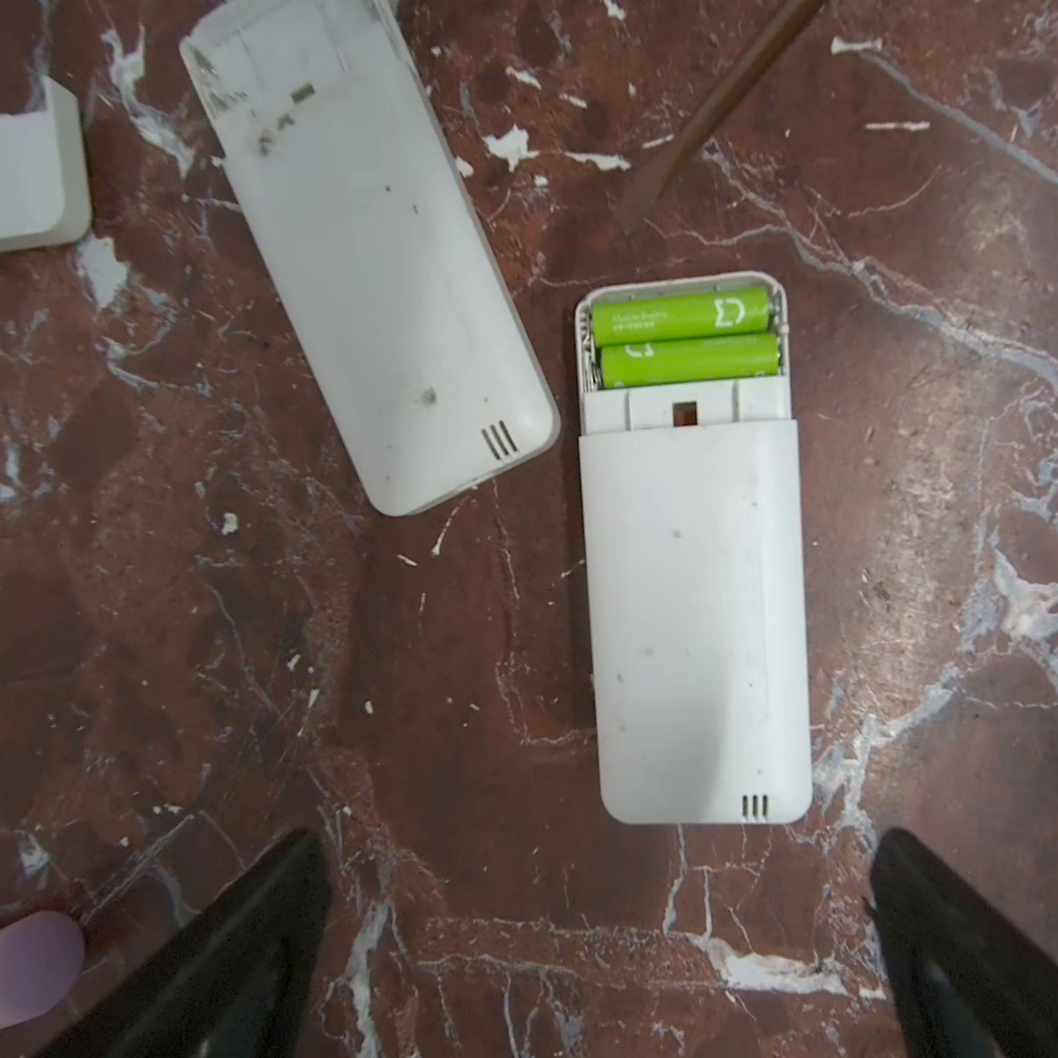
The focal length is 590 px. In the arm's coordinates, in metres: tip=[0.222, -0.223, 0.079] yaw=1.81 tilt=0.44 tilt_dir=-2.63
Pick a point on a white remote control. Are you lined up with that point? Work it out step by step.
White remote control: at (694, 596)
Where the gripper would land: (623, 732)
Offset right in the picture ~ 0.017 m
Offset up in the picture ~ 0.033 m
Picture right, in the arm's axes = (cos(yaw), sin(yaw)) = (cos(1.81), sin(1.81)) = (-0.237, 0.972)
Picture up, in the arm's axes = (-sin(yaw), cos(yaw)) = (-0.972, -0.237)
Move = offset right * picture right + offset up * picture up = 0.017 * (-0.237, 0.972) + 0.033 * (-0.972, -0.237) = (-0.036, 0.009) m
New position = tip + move = (0.222, -0.223) + (-0.036, 0.009) = (0.186, -0.214) m
Length of the move = sqrt((-0.036)**2 + 0.009**2) = 0.037 m
Lined up (within 0.02 m)? 0.037 >= 0.02, so no
